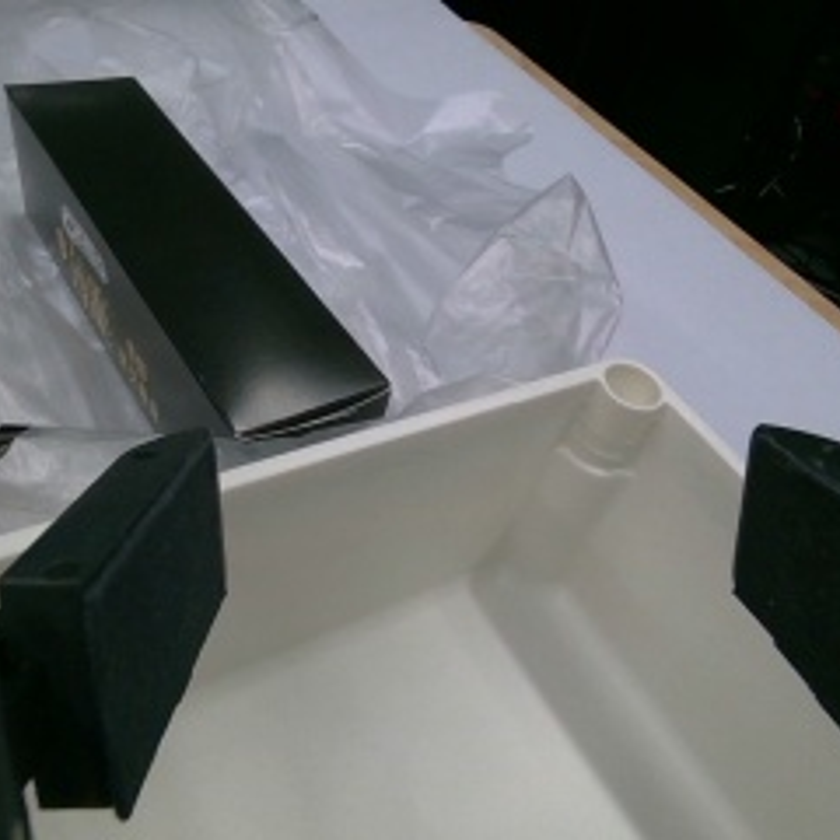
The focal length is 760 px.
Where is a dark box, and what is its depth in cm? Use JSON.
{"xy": [243, 365], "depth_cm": 20.6}
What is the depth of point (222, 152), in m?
0.35
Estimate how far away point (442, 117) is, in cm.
36.7
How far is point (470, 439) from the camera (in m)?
0.18
